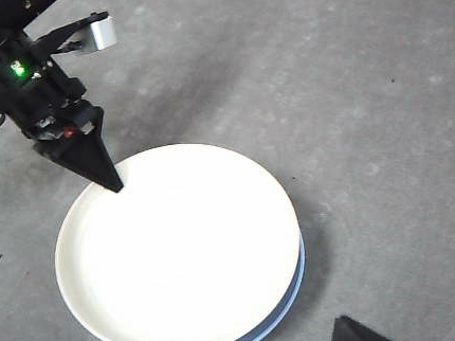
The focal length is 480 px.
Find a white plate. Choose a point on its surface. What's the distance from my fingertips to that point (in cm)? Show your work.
Where the fingertips would meet: at (161, 332), depth ≈ 12.3 cm
White plate: at (174, 264), depth ≈ 42.2 cm
Ahead = object depth - fingertip depth = 42.2 - 12.3 = 29.9 cm
Right of the fingertips ≈ 1.3 cm
Down from the fingertips ≈ 1.2 cm
Distance = √(ahead² + right² + down²) = √(29.9² + 1.3² + 1.2²) = 30.0 cm
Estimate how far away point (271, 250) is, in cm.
39.0
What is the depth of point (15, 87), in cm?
36.4
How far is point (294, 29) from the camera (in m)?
0.598
